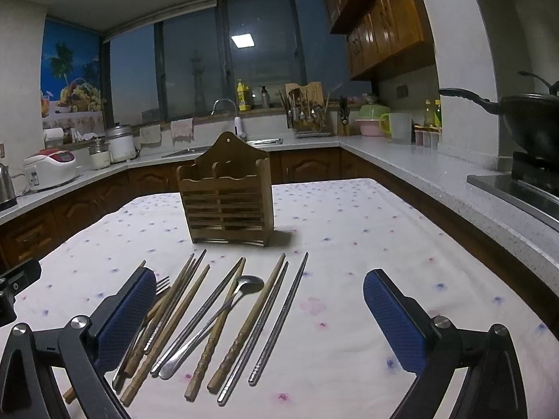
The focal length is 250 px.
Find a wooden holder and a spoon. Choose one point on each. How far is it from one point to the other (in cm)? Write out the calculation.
Wooden holder: at (224, 189), depth ≈ 39.1 cm
Spoon: at (249, 284), depth ≈ 30.4 cm
Offset across the image ≈ 13.0 cm
Depth offset = 39.1 - 30.4 = 8.7 cm
Straight-line distance = sqrt(offset across the image^2 + depth offset^2) = sqrt(13.0^2 + 8.7^2) = 15.6 cm
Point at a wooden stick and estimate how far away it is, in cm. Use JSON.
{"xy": [220, 375], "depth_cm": 17.0}
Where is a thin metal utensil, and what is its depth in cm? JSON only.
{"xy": [256, 373], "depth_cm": 17.3}
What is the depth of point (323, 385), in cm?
15.2
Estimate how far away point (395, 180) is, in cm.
65.3
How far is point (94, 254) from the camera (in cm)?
40.6
